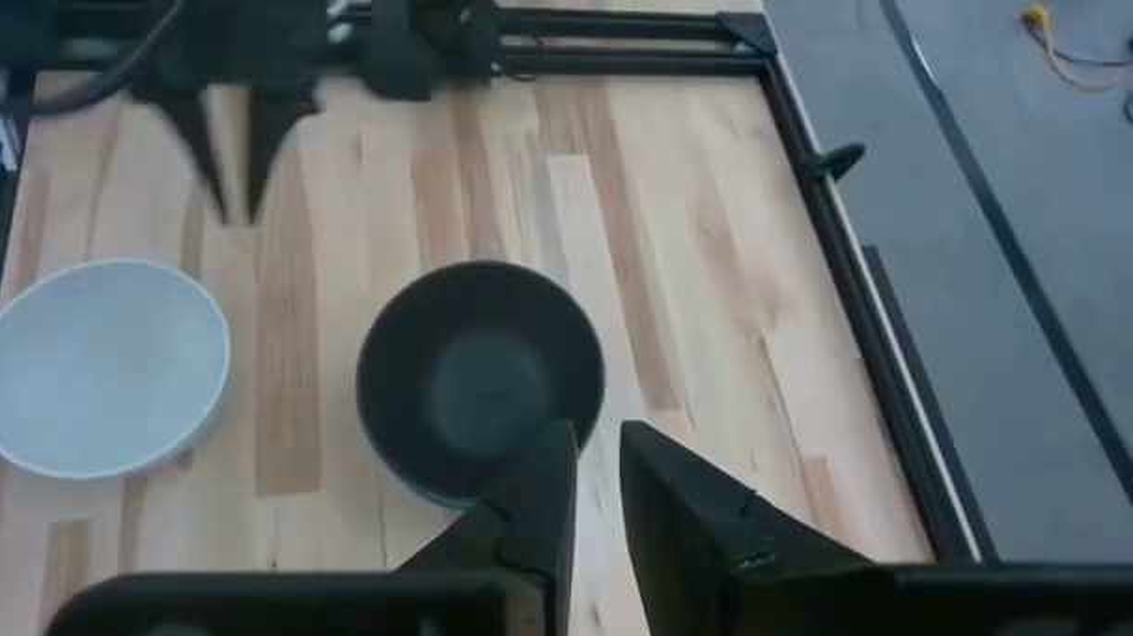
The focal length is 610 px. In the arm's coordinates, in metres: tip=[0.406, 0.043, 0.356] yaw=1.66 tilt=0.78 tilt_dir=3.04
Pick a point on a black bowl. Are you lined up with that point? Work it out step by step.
Black bowl: pixel (480, 364)
Where the gripper would land if lowered vertically: (462, 557)
Offset right in the image ≈ 0.003 m
Offset up in the image ≈ 0.123 m
Image right, in the arm's axes = (cos(yaw), sin(yaw)) = (cos(1.66), sin(1.66)) = (-0.089, 0.996)
Image up, in the arm's axes = (-sin(yaw), cos(yaw)) = (-0.996, -0.089)
Move = offset right · image right + offset up · image up = 0.003 · (-0.089, 0.996) + 0.123 · (-0.996, -0.089) = (-0.123, -0.008) m
Target = tip + move = (0.406, 0.043) + (-0.123, -0.008) = (0.283, 0.035) m
Length of the move = √((-0.123)² + (-0.008)²) = 0.123 m
Lined up (within 0.02 m)? 0.123 ≥ 0.02, so no
